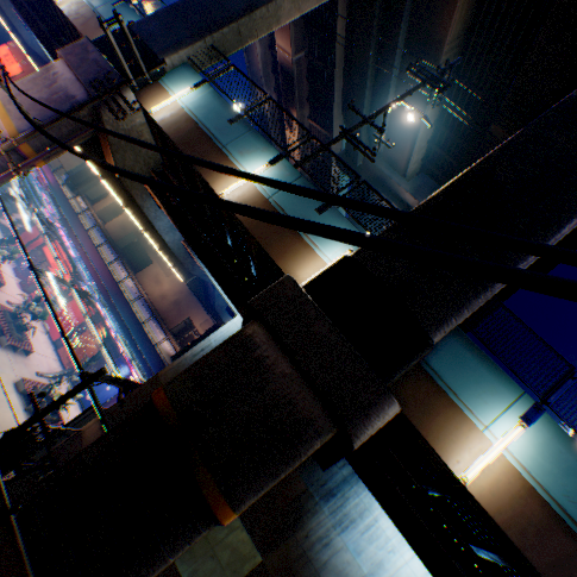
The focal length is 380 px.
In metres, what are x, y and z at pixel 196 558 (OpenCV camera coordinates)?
(-3.75, 10.93, 15.95)

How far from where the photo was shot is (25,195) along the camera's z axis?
1034 inches

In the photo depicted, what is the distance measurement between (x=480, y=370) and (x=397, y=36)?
19.6 meters

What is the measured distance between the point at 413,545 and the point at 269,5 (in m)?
19.8

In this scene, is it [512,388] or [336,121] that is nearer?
[512,388]

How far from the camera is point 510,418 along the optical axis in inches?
353

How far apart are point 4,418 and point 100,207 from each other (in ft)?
165

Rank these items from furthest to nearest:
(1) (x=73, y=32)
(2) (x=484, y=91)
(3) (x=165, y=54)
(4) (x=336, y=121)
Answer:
(4) (x=336, y=121) > (2) (x=484, y=91) > (1) (x=73, y=32) > (3) (x=165, y=54)

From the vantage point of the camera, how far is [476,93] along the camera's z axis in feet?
68.4

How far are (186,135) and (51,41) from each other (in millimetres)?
15975

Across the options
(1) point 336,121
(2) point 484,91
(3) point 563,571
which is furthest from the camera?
(1) point 336,121

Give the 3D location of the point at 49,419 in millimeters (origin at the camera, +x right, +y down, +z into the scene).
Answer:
(-15234, 8269, 24283)

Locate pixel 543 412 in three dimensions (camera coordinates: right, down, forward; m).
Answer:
(5.76, 2.78, 8.93)

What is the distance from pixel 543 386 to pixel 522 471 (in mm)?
1952

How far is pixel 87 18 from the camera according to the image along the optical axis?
54.9 feet

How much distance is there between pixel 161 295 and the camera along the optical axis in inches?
2246

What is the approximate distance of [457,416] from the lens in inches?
358

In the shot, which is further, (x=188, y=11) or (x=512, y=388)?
(x=188, y=11)

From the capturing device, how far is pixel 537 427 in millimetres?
8846

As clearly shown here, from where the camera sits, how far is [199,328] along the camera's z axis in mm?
54524

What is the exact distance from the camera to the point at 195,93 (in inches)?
555

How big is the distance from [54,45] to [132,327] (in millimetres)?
21156

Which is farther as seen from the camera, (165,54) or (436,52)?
(436,52)
